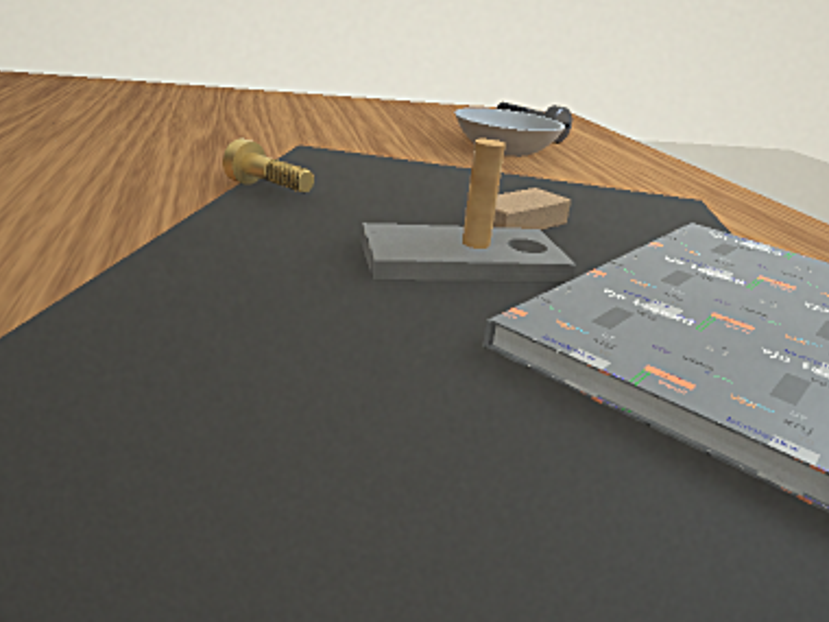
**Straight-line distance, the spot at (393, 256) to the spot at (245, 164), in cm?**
12.9 centimetres.

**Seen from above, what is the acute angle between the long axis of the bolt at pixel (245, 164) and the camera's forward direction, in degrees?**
56°.

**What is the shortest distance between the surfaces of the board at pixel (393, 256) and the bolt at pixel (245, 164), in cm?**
5.4 centimetres.

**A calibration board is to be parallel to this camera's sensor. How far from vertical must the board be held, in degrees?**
26°.

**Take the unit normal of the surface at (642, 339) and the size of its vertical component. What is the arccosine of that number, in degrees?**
0°.

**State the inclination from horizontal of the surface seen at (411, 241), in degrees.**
0°.

